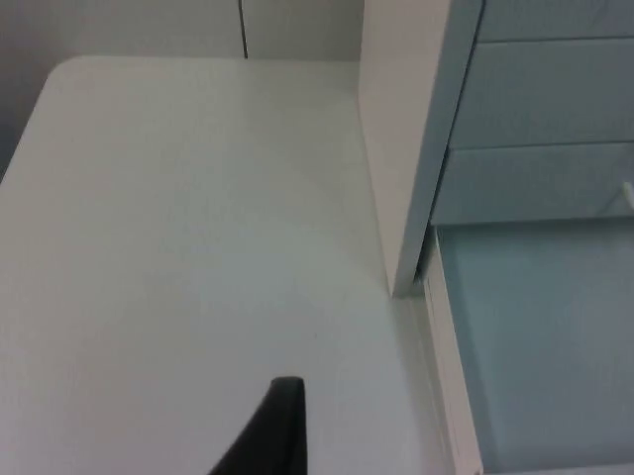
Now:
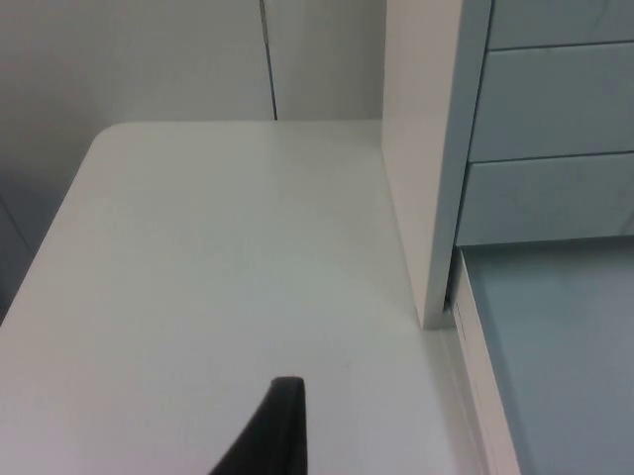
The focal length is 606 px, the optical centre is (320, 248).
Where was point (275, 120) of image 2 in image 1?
[246, 58]
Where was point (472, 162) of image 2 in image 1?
[452, 148]
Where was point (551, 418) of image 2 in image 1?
[512, 392]
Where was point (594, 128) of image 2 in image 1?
[581, 119]
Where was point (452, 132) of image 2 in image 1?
[434, 120]
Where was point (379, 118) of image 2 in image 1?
[356, 60]
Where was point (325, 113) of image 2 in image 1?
[299, 52]
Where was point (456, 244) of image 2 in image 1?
[431, 222]
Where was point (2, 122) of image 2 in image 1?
out of view
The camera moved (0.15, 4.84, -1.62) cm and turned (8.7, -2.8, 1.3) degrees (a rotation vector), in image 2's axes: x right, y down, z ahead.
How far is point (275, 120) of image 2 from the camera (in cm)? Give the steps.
Match in image 1: (246, 58)
Lens distortion: small
Without the rotation = (246, 58) rotated by (-8.7, 2.8, -1.3) degrees = (275, 157)
Parallax in y = 157 - 120 = 37 px
Pixels from centre = 157 - 248 = -91 px
Depth = (focal length * move down - pixels from centre * move ahead) / parallax = (606 * 4.84 - (-91) * (-1.62)) / 37 = (2933.04 - 147.42) / 37 = 2785.62 / 37 = 75.3 cm
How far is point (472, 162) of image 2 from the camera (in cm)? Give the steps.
Match in image 1: (452, 148)
Lens distortion: small
Without the rotation = (452, 148) rotated by (-8.7, 2.8, -1.3) degrees = (480, 237)
Parallax in y = 237 - 162 = 75 px
Pixels from centre = 237 - 248 = -11 px
Depth = (focal length * move down - pixels from centre * move ahead) / parallax = (606 * 4.84 - (-11) * (-1.62)) / 75 = (2933.04 - 17.82) / 75 = 2915.22 / 75 = 38.9 cm
